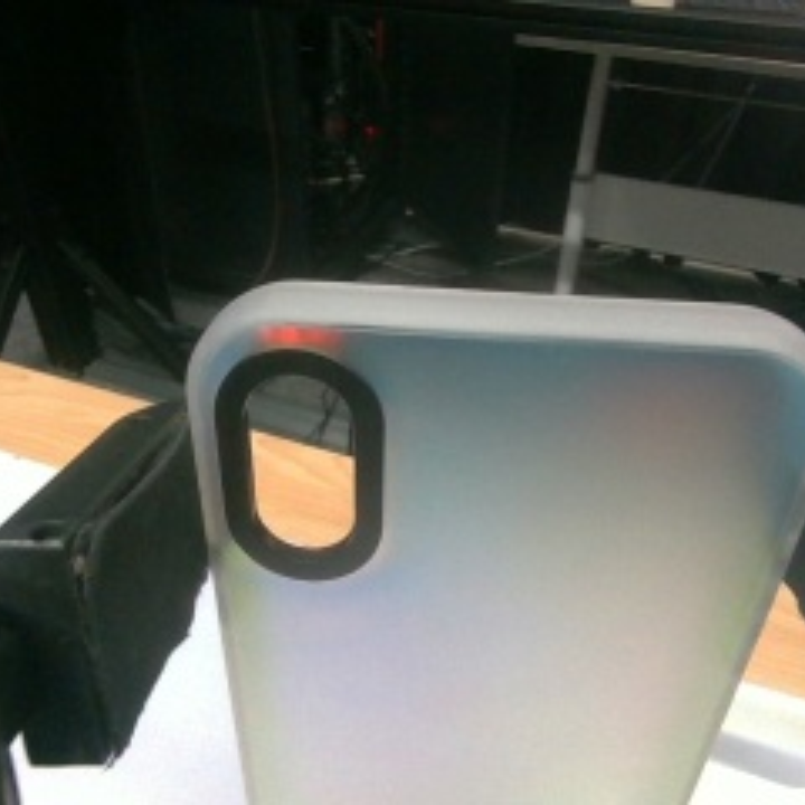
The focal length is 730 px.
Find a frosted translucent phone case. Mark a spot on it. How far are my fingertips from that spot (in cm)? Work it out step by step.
Where the fingertips would meet: at (472, 443), depth ≈ 11.2 cm
Frosted translucent phone case: at (498, 662), depth ≈ 8.8 cm
Forward = object depth − fingertip depth = 8.8 − 11.2 = -2.4 cm
Right of the fingertips ≈ 0.1 cm
Down from the fingertips ≈ 2.5 cm
Distance = √(forward² + right² + down²) = √((-2.4)² + 0.1² + 2.5²) = 3.5 cm
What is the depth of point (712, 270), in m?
2.04
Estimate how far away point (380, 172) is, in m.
1.95
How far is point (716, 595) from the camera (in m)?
0.08
